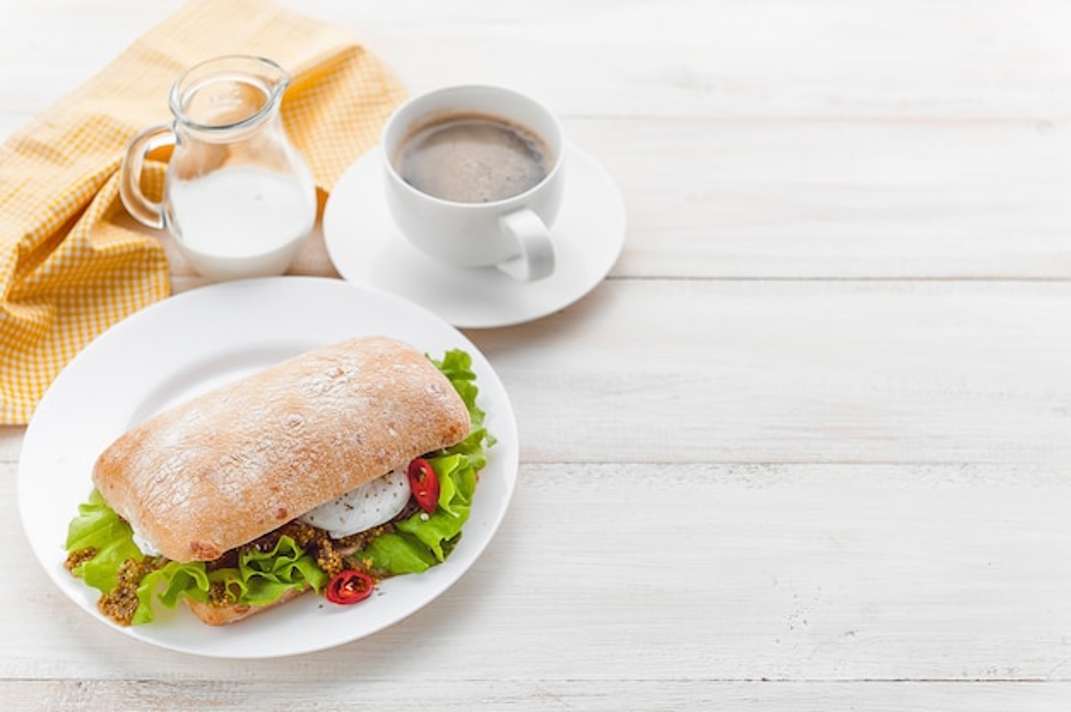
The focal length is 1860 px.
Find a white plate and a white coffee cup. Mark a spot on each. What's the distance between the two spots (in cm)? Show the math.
White plate: at (204, 363), depth ≈ 91.5 cm
White coffee cup: at (459, 175), depth ≈ 96.8 cm
Difference across the image ≈ 15.7 cm
Depth difference = 96.8 − 91.5 = 5.3 cm
Total distance = √(difference across the image² + depth difference²) = √(15.7² + 5.3²) = 16.6 cm
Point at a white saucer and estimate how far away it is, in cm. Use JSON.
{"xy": [474, 288], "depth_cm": 96.2}
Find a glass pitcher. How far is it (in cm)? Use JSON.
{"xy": [226, 172], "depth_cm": 95.9}
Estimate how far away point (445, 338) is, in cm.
91.5
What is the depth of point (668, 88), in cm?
110.5
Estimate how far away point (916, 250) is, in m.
1.010
